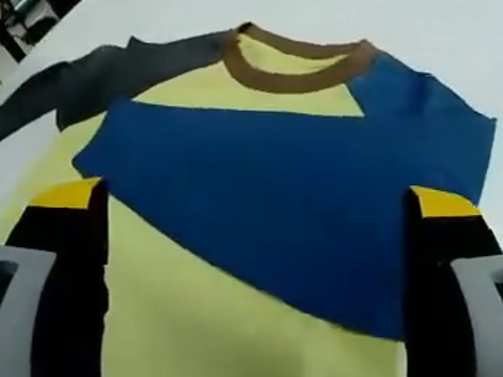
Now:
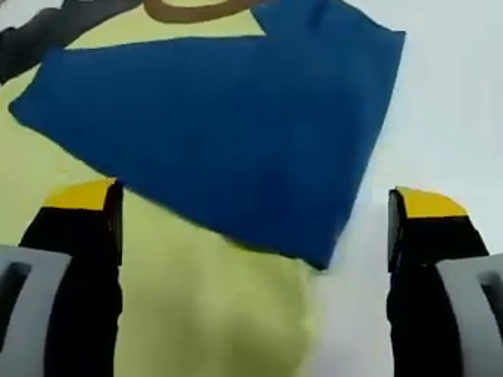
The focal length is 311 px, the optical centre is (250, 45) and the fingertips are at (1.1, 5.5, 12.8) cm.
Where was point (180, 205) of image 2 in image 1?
[268, 285]
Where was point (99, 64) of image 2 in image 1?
[175, 124]
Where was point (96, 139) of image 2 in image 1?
[171, 206]
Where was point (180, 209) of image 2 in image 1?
[271, 293]
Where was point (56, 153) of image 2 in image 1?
[130, 220]
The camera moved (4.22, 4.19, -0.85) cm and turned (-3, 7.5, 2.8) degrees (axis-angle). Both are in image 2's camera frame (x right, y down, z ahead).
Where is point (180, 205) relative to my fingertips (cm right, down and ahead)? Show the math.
Match in image 1: (268, 285)
Lens distortion: too large to triangulate
Depth: about 14.6 cm
Right of the camera: about -3.7 cm
Down from the camera: about 8.4 cm
Offset = (right, down, depth) - fingertips = (-3.7, 8.4, 14.6) - (1.1, 5.5, 12.8) = (-4.8, 2.9, 1.8) cm
Is that point where the fingertips would close? no
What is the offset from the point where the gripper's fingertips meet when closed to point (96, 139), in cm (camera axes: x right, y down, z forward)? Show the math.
Match in image 1: (171, 206)
Lens distortion: too large to triangulate
Depth: about 18.8 cm
Right of the camera: about -10.5 cm
Down from the camera: about 6.4 cm
Offset = (right, down, depth) - fingertips = (-10.5, 6.4, 18.8) - (1.1, 5.5, 12.8) = (-11.6, 0.9, 6.0) cm
Is that point where the fingertips would close? no
